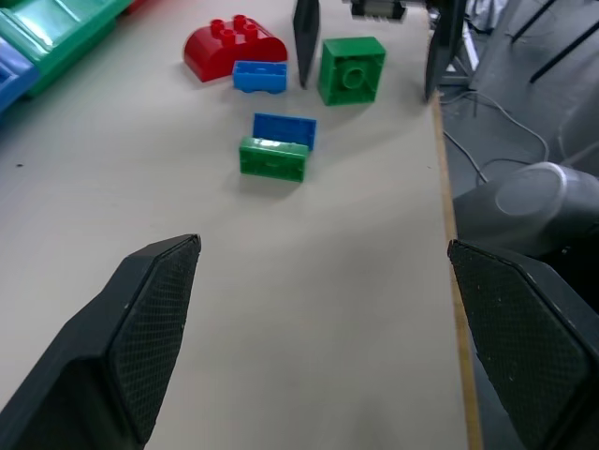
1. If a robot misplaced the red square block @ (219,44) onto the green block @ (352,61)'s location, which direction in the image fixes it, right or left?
left
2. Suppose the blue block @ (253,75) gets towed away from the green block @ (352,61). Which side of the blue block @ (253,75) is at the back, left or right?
right
